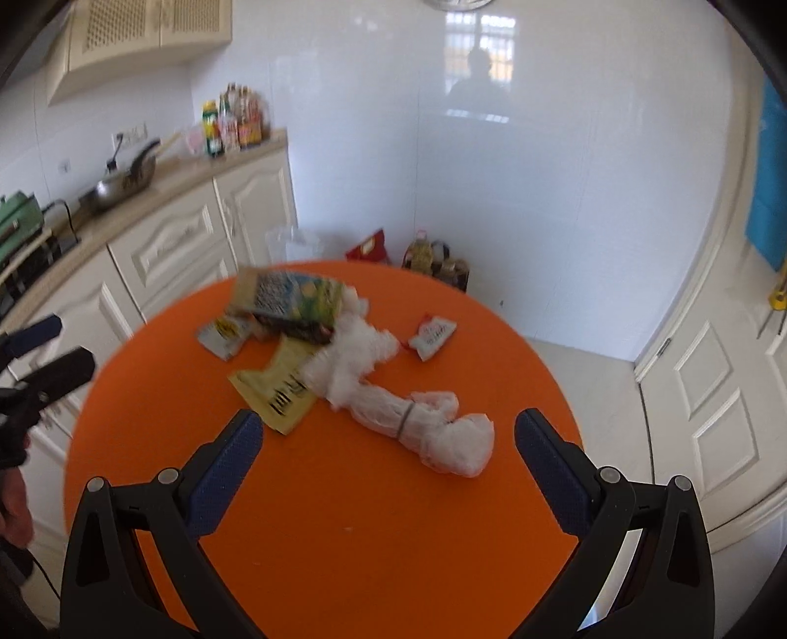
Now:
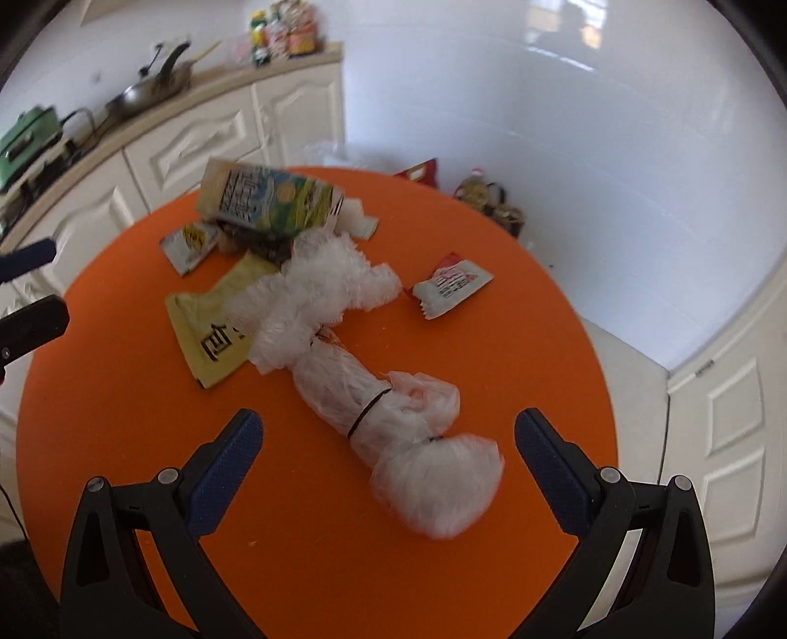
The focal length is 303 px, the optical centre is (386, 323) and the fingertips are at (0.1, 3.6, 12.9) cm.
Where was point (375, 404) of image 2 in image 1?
[410, 410]
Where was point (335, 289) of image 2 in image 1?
[366, 350]
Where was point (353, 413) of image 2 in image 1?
[397, 421]
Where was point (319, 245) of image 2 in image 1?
[350, 323]
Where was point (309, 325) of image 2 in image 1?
[355, 375]
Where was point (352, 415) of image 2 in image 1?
[397, 422]
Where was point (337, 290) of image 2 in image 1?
[367, 351]
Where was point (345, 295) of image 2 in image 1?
[371, 353]
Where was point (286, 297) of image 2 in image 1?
[340, 360]
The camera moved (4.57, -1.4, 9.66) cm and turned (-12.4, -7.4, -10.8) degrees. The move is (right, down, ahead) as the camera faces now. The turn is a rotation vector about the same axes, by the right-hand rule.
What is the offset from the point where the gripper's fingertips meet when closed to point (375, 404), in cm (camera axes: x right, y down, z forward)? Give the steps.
Same point in image 1: (410, 410)
Lens distortion: small
Without the rotation = (410, 410) rotated by (12.4, 7.4, 10.8) degrees = (438, 350)
Parallax in x = 438 - 375 = 63 px
Pixels from centre = 438 - 386 = 52 px
Depth = (focal length × move right - pixels from centre × move ahead) / parallax = (303 × 4.57 - 52 × 9.66) / 63 = (1384.71 - 502.32) / 63 = 882.39 / 63 = 14.0 cm
Right of the camera = (x - centre x) × depth / focal length = (375 - 386) × 14.0 / 303 = -0.5 cm
Down from the camera = (y - centre y) × depth / focal length = (404 - 323) × 14.0 / 303 = 3.7 cm
Offset = (right, down, depth) - fingertips = (-0.5, 3.7, 14.0) - (0.1, 3.6, 12.9) = (-0.6, 0.1, 1.1) cm
Is that point where the fingertips would close? maybe
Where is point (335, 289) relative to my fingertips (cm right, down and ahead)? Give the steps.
Same point in image 1: (366, 350)
Lens distortion: small
Without the rotation = (366, 350) rotated by (12.4, 7.4, 10.8) degrees = (407, 284)
Parallax in x = 407 - 335 = 72 px
Pixels from centre = 407 - 386 = 21 px
Depth = (focal length × move right - pixels from centre × move ahead) / parallax = (303 × 4.57 - 21 × 9.66) / 72 = (1384.71 - 202.86) / 72 = 1181.85 / 72 = 16.4 cm
Right of the camera = (x - centre x) × depth / focal length = (335 - 386) × 16.4 / 303 = -2.8 cm
Down from the camera = (y - centre y) × depth / focal length = (289 - 323) × 16.4 / 303 = -1.8 cm
Offset = (right, down, depth) - fingertips = (-2.8, -1.8, 16.4) - (0.1, 3.6, 12.9) = (-2.9, -5.4, 3.5) cm
Is that point where the fingertips would close? no
